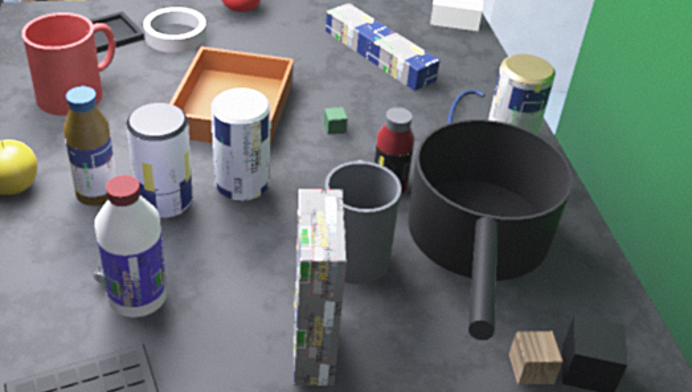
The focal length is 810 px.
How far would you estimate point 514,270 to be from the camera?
894 mm

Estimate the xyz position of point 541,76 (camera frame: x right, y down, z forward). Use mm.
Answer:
(237, -145, 989)

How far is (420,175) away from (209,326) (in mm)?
272

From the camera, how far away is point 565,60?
2722 mm

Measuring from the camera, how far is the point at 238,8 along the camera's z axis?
1271mm

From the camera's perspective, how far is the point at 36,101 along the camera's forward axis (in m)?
1.074

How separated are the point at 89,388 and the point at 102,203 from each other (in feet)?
0.873

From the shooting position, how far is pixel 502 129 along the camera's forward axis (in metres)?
0.962

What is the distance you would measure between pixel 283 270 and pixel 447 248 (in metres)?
0.179

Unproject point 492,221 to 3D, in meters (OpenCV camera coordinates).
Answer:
(0.148, 0.026, 0.830)

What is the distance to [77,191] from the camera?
933 mm

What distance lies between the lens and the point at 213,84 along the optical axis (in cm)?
113.6

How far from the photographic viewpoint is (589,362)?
0.778m

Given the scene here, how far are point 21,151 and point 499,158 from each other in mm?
562

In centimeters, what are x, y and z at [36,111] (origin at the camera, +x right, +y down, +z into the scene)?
(-41.3, -11.2, 106.5)

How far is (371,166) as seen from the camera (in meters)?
0.867
